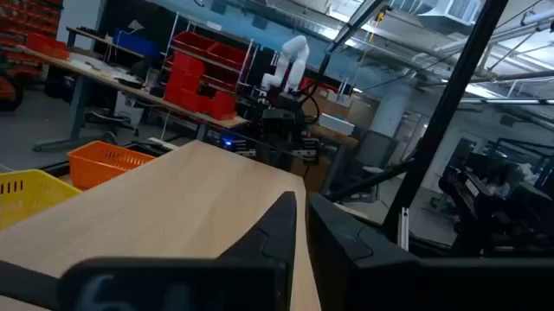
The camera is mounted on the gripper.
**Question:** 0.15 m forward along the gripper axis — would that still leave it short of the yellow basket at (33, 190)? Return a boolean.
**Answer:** true

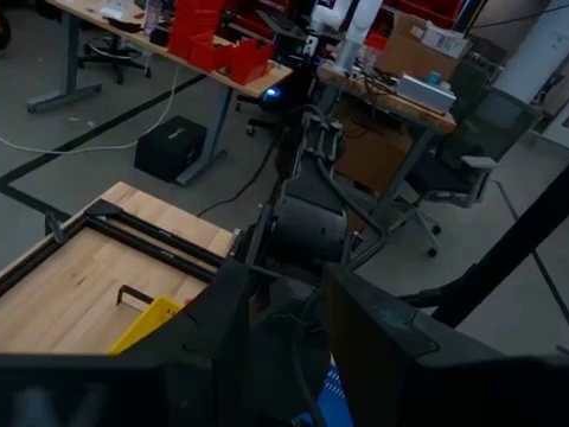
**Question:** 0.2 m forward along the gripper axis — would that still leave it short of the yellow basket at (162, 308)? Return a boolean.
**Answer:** true

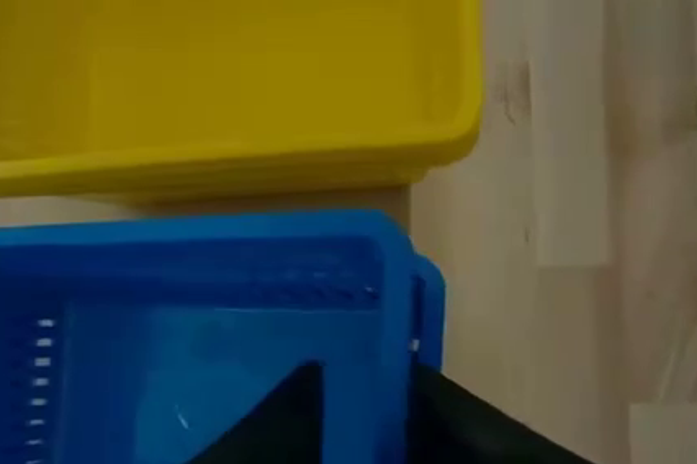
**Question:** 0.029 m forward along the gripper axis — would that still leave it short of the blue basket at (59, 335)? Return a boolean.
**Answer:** true

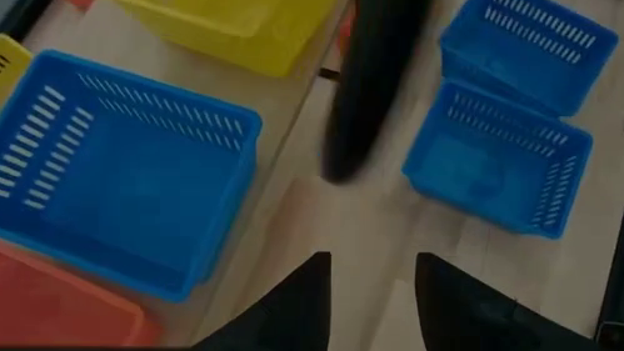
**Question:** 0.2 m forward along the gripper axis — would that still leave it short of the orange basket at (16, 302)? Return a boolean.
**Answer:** false

